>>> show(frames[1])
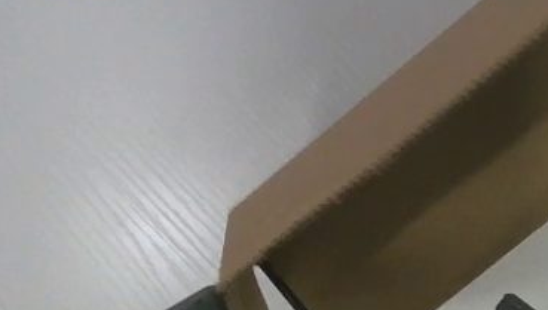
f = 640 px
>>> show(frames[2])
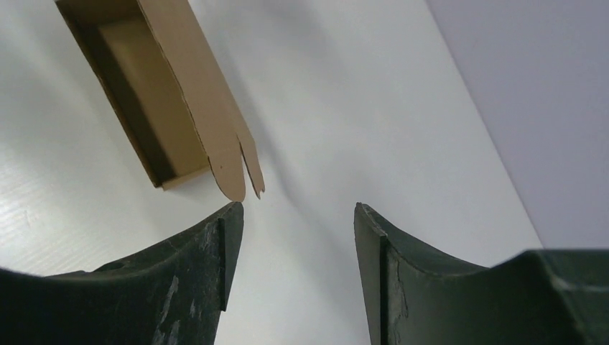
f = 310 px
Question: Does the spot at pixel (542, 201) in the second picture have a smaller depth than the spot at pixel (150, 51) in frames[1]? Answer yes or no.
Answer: No

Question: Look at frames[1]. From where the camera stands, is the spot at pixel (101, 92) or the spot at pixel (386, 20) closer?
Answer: The spot at pixel (386, 20)

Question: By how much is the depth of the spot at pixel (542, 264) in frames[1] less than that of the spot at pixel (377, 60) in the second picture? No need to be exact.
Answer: 20 centimeters

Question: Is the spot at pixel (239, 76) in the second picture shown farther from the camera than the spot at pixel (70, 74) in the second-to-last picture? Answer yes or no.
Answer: Yes

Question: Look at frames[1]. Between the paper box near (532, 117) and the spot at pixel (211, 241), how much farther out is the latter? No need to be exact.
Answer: 14 centimeters

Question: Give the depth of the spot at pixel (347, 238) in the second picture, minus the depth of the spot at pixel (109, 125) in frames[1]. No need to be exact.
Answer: 10 centimeters

